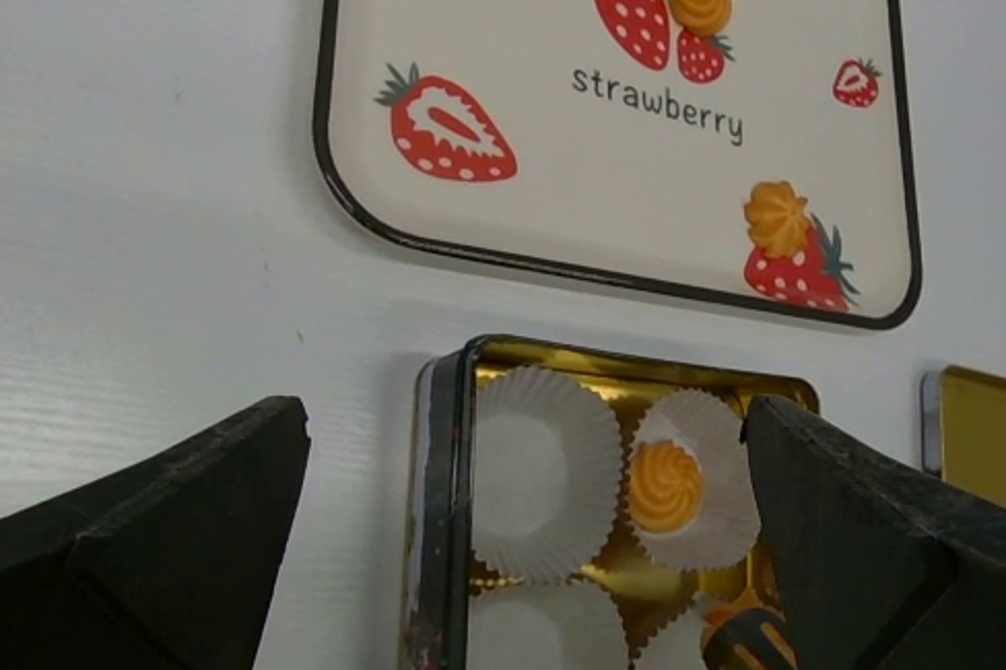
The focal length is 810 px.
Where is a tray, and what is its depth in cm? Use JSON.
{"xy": [530, 116], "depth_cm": 37.0}
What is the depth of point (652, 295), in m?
0.39
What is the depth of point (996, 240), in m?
0.54
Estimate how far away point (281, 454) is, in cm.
13.6
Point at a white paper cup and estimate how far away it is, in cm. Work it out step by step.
Location: (547, 450)
Edge pixels: (547, 370), (547, 580)
Apparent span = 580 − 370 = 210 px
True span ≈ 8.0 cm
Distance = focal length × true span / apparent span = 810 × 8.0 / 210 = 30.9 cm
